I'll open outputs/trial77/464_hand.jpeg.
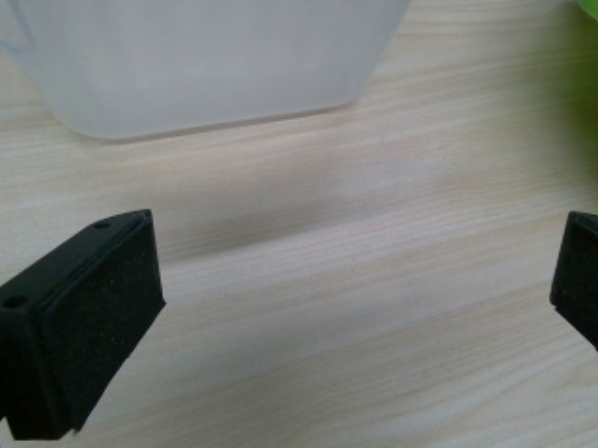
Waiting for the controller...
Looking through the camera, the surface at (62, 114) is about 14.7cm away.
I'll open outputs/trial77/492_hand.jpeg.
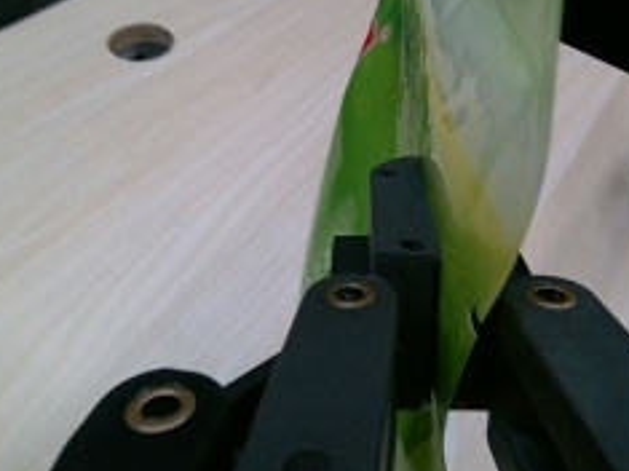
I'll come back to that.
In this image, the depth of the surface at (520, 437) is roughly 7.6cm.
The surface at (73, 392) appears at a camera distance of 30.1cm.
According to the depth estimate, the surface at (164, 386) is 6.6cm from the camera.
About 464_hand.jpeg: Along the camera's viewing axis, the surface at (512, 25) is 23.4cm out.
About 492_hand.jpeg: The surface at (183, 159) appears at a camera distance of 39.5cm.
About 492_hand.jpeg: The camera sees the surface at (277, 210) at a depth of 37.5cm.
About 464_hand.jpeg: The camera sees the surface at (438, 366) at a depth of 14.7cm.
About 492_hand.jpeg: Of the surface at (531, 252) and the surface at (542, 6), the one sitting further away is the surface at (531, 252).
